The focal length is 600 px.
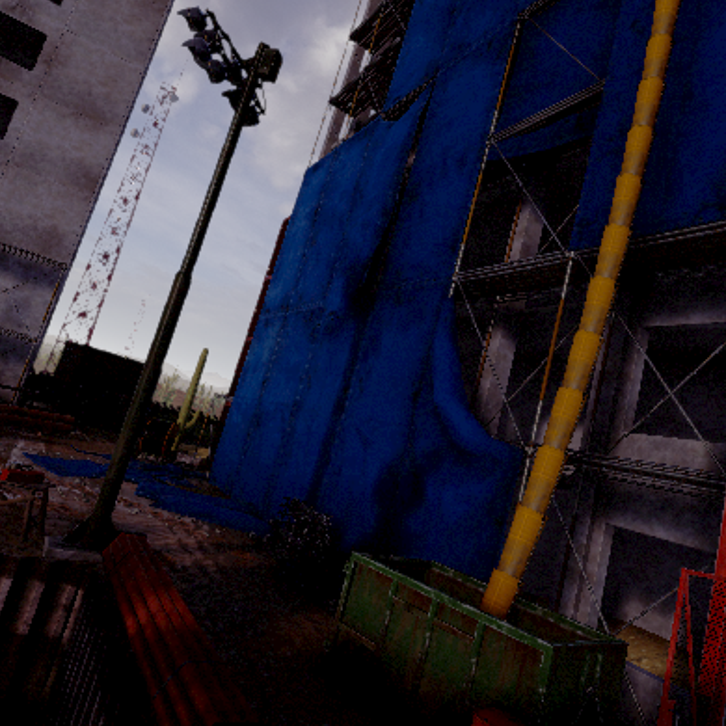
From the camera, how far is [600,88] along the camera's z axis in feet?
40.9

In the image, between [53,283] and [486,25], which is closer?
[486,25]

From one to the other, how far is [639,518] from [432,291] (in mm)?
7674

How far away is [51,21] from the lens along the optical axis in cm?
3225

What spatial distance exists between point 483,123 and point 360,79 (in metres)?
14.4

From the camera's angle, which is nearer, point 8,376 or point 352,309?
point 352,309

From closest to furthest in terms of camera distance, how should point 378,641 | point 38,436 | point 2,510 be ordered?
point 378,641
point 2,510
point 38,436

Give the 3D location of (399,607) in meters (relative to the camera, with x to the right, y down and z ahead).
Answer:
(0.54, 3.41, 8.46)

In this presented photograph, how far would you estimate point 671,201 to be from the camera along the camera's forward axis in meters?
9.71

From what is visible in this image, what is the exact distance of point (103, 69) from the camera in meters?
33.4

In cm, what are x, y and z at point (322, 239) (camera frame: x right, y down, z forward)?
(-158, -518, 2478)

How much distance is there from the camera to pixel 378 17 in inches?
1157

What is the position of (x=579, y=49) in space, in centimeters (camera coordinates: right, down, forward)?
(538, -776, 1400)

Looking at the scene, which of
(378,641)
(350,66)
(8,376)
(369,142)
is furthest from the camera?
(350,66)

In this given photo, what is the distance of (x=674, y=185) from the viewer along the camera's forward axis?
31.9ft

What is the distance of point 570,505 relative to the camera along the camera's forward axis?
11.9 metres

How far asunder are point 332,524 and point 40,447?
49.7 ft

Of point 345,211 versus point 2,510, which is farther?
point 345,211

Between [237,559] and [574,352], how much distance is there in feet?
31.0

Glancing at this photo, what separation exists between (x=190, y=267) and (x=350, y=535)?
25.6 ft

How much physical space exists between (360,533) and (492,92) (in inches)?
491

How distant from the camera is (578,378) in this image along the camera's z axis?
928 centimetres

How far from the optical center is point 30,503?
12.0 meters
